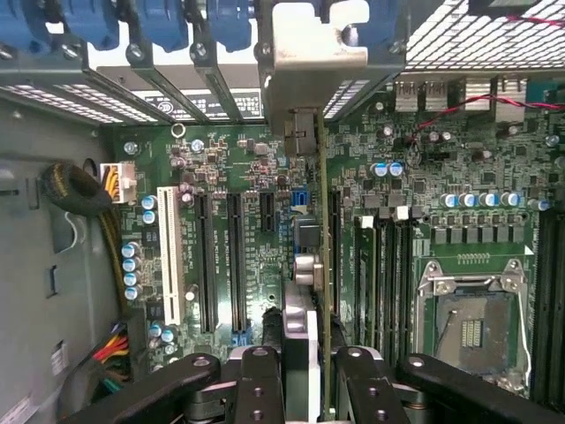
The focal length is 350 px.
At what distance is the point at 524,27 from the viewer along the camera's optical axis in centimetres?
12.9

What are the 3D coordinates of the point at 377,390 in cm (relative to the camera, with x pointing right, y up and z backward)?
(2.3, -4.2, -8.2)

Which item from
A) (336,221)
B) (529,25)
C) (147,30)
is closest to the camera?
(147,30)

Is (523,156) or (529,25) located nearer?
(529,25)

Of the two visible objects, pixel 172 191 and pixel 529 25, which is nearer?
pixel 529 25

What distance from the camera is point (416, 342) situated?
234 millimetres

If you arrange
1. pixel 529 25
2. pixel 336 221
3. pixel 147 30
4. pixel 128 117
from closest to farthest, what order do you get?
1. pixel 147 30
2. pixel 529 25
3. pixel 128 117
4. pixel 336 221

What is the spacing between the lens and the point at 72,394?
0.167 metres

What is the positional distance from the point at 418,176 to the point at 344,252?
68 millimetres

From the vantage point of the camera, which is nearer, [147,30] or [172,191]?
[147,30]

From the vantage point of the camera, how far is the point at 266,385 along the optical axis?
3.39 inches

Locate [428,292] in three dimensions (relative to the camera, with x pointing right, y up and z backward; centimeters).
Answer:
(9.8, -5.1, -23.0)

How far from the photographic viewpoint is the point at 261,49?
0.360 feet

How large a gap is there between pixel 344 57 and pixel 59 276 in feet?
0.544

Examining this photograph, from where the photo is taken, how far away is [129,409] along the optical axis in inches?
3.04

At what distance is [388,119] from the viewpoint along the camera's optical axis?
0.219 meters

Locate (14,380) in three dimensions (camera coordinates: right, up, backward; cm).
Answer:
(-10.9, -6.7, -14.0)

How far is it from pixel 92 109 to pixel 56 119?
24mm

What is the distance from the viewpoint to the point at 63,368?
0.171 m

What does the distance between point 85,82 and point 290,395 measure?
12.6 cm

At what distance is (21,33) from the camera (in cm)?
9.7

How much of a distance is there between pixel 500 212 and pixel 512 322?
0.250ft

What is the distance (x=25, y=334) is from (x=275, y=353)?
0.116m
